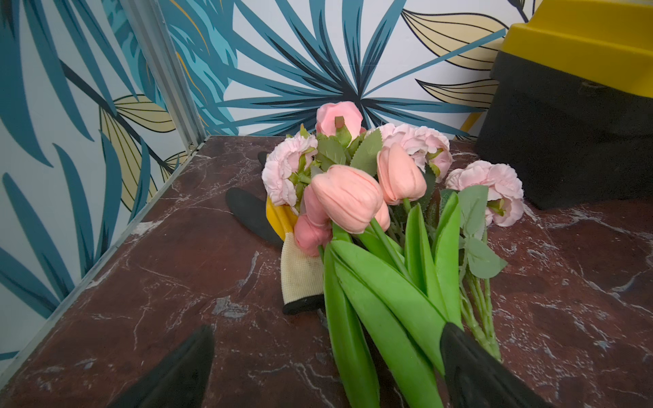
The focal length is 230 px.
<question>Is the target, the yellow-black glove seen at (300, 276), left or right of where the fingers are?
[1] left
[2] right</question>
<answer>[1] left</answer>
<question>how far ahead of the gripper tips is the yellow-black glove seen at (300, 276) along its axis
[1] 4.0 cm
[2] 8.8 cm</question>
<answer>[2] 8.8 cm</answer>
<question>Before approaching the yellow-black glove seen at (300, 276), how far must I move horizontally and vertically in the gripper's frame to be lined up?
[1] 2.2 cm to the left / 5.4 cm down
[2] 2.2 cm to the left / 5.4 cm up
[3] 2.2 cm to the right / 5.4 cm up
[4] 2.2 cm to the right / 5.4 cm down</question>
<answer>[1] 2.2 cm to the left / 5.4 cm down</answer>
